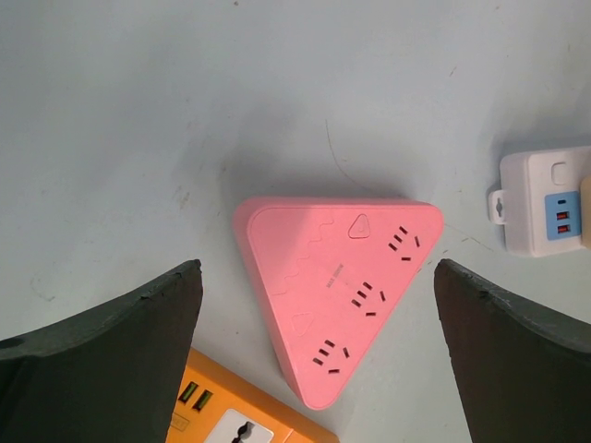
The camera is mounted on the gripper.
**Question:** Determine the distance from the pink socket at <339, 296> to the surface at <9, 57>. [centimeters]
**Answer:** 22.7

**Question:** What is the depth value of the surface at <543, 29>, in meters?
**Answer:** 0.307

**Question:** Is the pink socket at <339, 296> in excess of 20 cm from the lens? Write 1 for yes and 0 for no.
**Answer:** 1

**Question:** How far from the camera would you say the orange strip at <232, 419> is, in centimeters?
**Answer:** 23.0

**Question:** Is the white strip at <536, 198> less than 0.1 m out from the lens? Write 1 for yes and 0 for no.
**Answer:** 0

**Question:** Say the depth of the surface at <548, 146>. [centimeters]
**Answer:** 31.2

